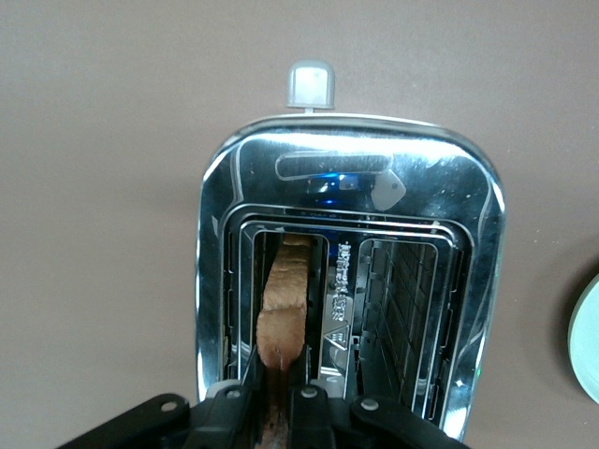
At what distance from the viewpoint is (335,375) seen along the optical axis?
18.6cm

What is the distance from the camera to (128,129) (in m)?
0.351

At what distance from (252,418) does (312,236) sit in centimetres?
9.4

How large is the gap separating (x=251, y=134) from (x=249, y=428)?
0.384ft

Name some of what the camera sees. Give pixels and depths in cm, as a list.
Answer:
- toast slice (284, 313): 15.2 cm
- toaster (346, 281): 17.7 cm

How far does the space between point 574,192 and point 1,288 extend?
1.982ft

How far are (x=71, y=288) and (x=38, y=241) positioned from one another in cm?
6.1

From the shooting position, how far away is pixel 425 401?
7.50 inches

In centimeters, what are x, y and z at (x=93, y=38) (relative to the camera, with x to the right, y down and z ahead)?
(-19.4, -17.6, 33.3)

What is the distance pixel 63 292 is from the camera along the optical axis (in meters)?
0.401

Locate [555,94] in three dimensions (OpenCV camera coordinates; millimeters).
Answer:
(221, -117, 313)

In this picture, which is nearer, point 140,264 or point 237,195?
point 237,195

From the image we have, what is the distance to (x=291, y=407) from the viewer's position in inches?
4.34

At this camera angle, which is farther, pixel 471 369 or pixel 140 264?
pixel 140 264

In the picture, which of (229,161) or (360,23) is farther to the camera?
(360,23)

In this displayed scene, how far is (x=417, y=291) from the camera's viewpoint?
19.0 cm

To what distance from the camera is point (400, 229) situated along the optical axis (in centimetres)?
16.7

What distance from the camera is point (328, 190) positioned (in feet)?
0.538
